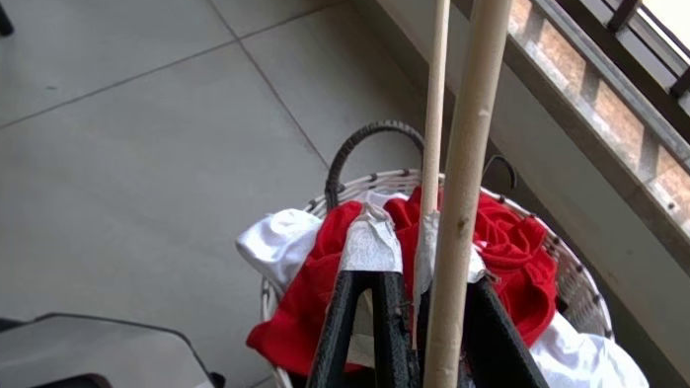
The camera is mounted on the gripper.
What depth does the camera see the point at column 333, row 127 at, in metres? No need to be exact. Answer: 1.17 m
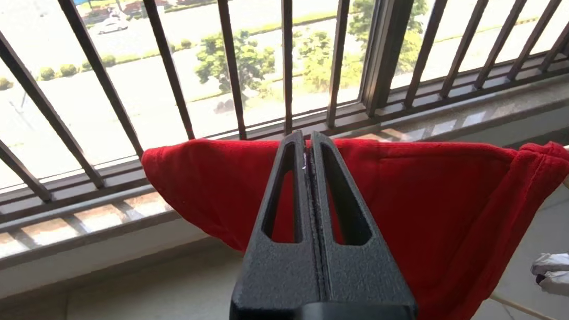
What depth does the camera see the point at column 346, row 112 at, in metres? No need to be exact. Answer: 1.01 m
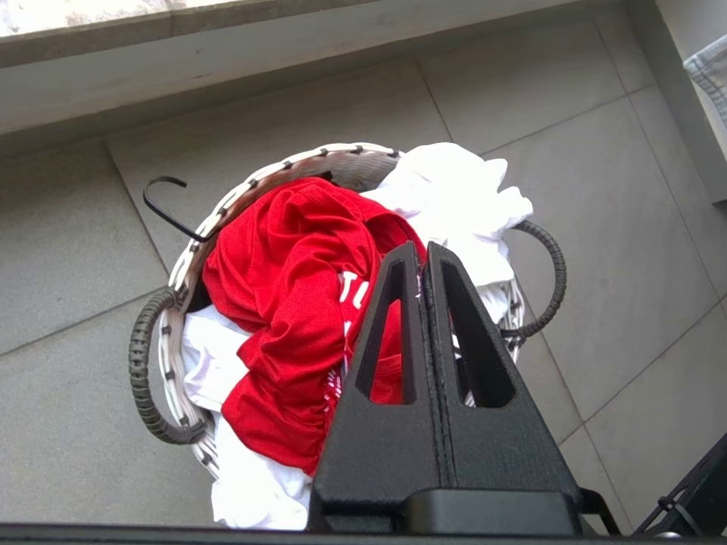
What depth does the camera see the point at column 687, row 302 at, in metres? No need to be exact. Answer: 1.22 m
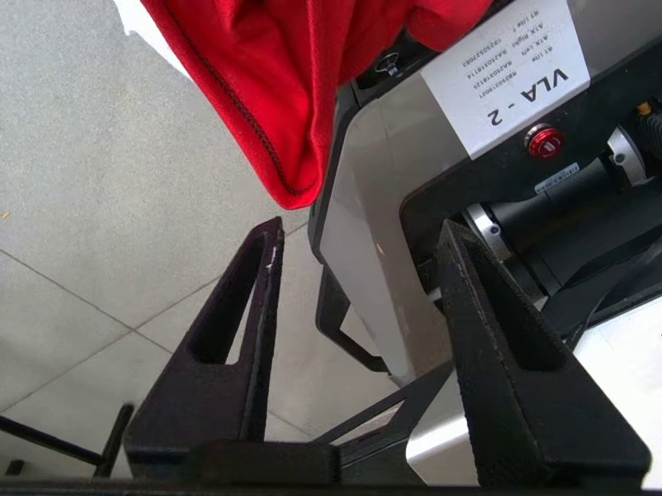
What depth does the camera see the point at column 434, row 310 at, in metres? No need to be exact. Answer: 0.49 m
